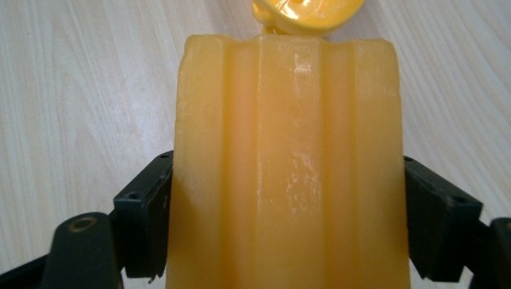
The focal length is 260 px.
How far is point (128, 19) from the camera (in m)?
0.194
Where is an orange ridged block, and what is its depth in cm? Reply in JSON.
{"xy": [288, 206], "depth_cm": 7.2}
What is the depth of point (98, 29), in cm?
19.3
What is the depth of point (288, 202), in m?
0.072
